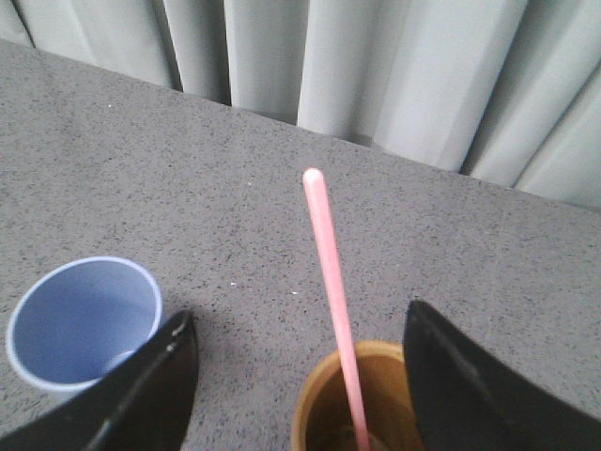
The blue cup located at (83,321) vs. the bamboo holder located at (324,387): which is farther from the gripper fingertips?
the blue cup
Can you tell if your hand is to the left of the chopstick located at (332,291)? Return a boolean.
true
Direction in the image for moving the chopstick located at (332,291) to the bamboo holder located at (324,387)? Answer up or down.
down
